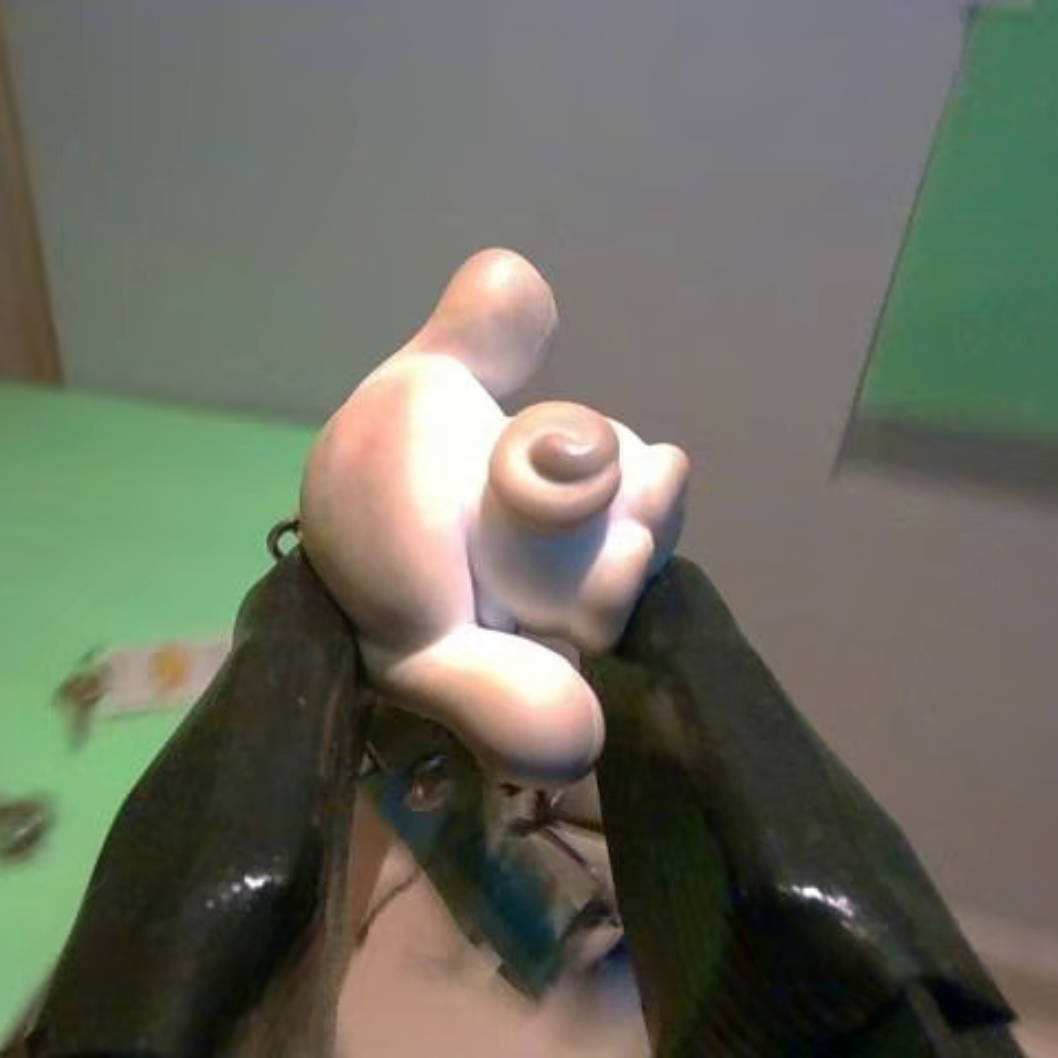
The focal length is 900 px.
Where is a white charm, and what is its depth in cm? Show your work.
Position in the image: (486, 541)
Edge pixels: (356, 392), (623, 622)
Apparent size = sqrt((623 - 356)**2 + (622 - 392)**2) = 352 px
True size ~ 3.3 cm
Depth = focal length * true size / apparent size = 900 * 3.3 / 352 = 8.4 cm
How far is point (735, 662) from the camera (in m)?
0.071
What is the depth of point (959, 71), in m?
0.527
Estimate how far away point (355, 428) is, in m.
0.083
